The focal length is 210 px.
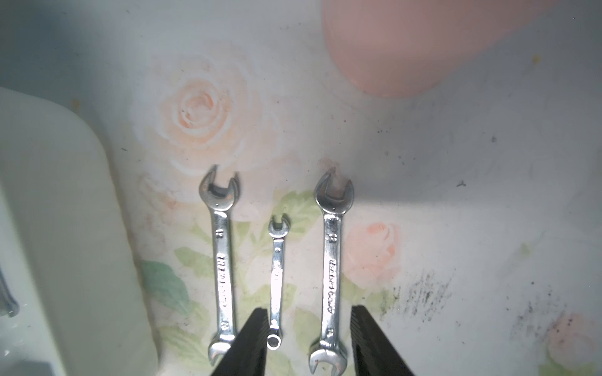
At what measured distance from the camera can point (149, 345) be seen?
0.542ft

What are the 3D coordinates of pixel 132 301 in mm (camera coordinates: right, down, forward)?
(-124, 73, 153)

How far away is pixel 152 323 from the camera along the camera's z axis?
175 millimetres

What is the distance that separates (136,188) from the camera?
15.6cm

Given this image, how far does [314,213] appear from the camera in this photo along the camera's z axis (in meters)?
0.151

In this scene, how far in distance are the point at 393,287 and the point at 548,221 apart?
0.362 ft

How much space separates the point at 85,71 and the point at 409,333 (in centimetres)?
29.1

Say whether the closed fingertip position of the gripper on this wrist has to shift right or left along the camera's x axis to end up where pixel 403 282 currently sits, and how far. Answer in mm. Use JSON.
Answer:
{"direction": "right", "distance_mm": 73}

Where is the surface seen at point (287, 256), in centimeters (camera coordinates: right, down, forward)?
(-1.2, 4.4, 15.8)

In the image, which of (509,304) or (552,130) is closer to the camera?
(552,130)

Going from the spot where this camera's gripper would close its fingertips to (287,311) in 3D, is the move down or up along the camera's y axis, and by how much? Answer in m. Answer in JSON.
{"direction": "down", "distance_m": 0.036}

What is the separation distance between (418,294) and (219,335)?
0.517 ft

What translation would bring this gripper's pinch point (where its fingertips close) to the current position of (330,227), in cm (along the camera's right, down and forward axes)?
(1.9, -2.7, 5.6)

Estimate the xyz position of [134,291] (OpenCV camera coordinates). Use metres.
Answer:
(-0.125, 0.068, 0.157)

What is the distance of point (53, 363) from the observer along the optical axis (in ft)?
0.336

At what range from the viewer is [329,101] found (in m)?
0.138

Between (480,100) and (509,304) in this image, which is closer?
(480,100)

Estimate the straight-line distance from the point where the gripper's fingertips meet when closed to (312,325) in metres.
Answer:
0.085

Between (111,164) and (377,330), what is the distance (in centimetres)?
19.5

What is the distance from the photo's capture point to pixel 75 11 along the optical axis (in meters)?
0.139

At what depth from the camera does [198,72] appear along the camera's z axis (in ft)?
0.459

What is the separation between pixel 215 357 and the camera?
0.564ft

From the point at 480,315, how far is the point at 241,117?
0.217m

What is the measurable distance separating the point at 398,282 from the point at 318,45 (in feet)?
0.531
